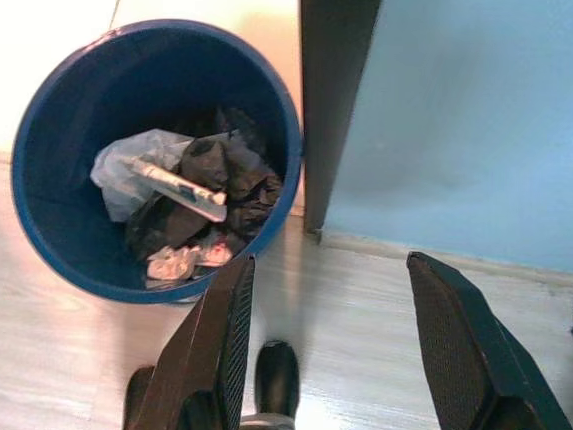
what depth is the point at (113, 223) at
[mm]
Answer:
547 mm
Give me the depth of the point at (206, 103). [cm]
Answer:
54.7 cm
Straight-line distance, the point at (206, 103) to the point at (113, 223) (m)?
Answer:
0.207 m
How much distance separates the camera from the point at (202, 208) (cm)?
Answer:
47.8 cm
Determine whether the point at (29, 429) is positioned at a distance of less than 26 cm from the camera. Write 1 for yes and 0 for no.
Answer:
0
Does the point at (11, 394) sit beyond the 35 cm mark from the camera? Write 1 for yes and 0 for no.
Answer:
1
